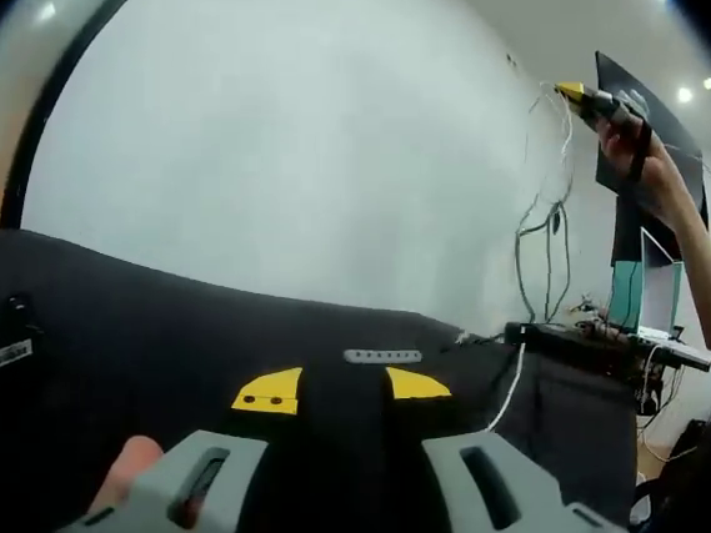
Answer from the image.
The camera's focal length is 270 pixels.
The camera is separated from the spot at pixel (138, 121) by 35.5 cm.
Judging by eye, the desk near (165, 328) is 22.5 cm from the camera.
Measured point to point, the desk near (165, 328) and the spot at pixel (535, 222) are 157.1 cm apart.
The image puts the spot at pixel (464, 160) at a depth of 84.6 cm.
